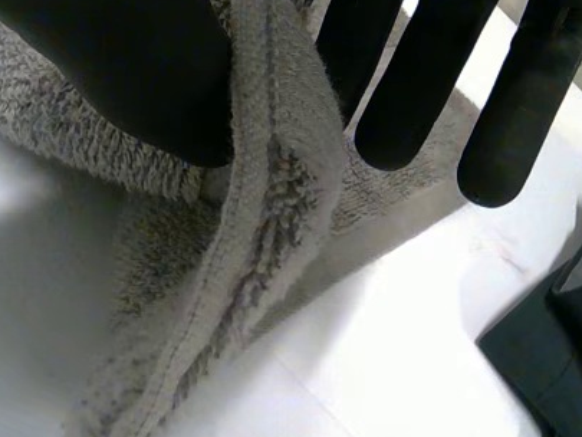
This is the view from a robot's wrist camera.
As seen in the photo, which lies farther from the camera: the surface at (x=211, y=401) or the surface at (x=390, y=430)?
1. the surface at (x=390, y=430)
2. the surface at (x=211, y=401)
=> 1
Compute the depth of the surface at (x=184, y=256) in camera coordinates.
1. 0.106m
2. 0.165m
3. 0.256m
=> 2
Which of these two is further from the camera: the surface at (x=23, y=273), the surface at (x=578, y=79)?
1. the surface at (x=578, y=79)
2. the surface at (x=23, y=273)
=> 1
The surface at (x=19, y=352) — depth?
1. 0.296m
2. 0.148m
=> 2
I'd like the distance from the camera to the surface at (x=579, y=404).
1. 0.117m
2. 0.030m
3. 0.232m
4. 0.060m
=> 3
